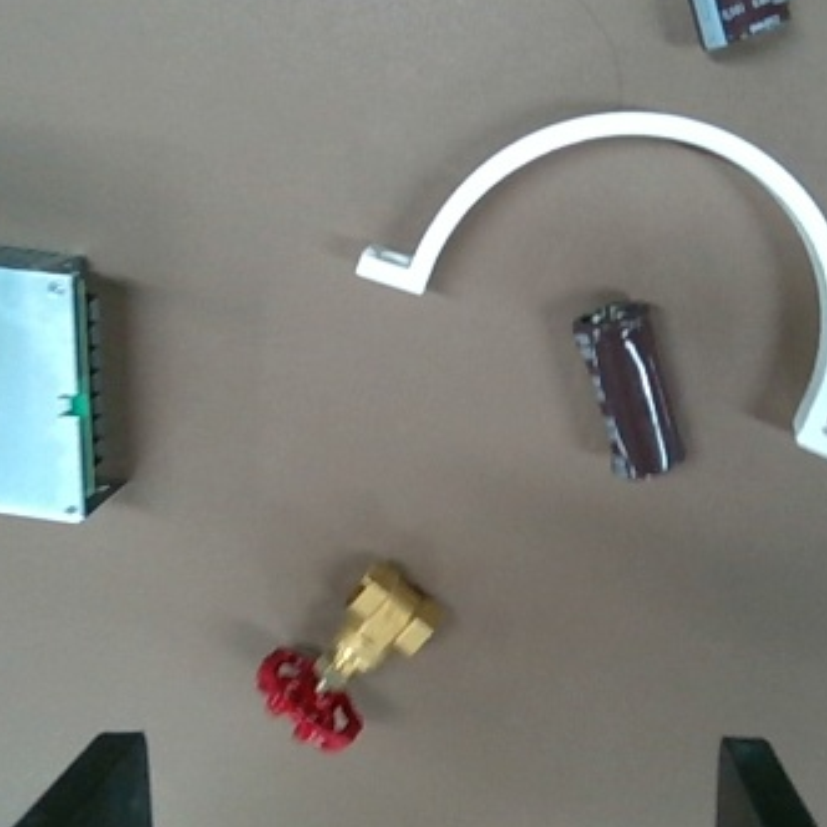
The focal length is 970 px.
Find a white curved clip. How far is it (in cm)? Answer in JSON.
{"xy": [382, 265], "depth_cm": 34.4}
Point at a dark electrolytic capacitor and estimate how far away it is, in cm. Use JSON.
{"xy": [616, 340], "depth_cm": 34.5}
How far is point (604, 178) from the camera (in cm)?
35.2
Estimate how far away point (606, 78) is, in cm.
34.1
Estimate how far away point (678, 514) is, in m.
0.394
